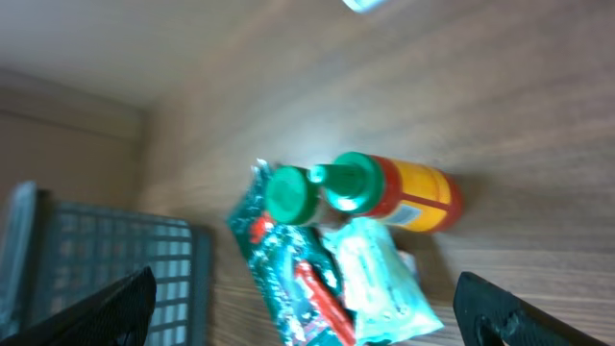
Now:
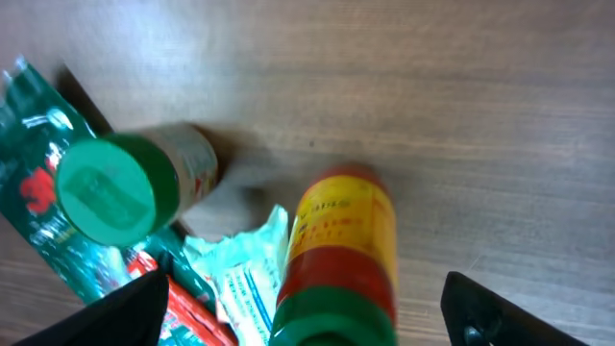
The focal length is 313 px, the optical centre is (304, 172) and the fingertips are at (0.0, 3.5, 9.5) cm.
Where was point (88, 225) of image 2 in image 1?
[275, 212]
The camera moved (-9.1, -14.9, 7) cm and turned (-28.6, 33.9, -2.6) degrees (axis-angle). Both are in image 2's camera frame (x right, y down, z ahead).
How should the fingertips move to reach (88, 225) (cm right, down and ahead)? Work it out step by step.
Same point in image 1: (275, 212)
Lens distortion: small
With the camera's turn undone = (275, 212) rotated by (28.6, -33.9, 2.6) degrees = (33, 24)
Disparity in y = 24 - 225 = -201 px
Pixels from centre = 24 - 172 = -148 px
Depth = (focal length × move down - pixels from centre × move ahead) / disparity = (313 × (-14.9) - (-148) × 7) / (-201) = (-4663.7 - (-1036)) / (-201) = -3627.7 / (-201) = 18.0 cm
Right of the camera ≈ -12.6 cm
Down from the camera ≈ 3.1 cm
From the fingertips = (right, down, depth) - fingertips = (-12.6, 3.1, 18.0) - (0.0, 3.5, 9.5) = (-12.6, -0.4, 8.5) cm
If I closed now, would that point be between the fingertips? no
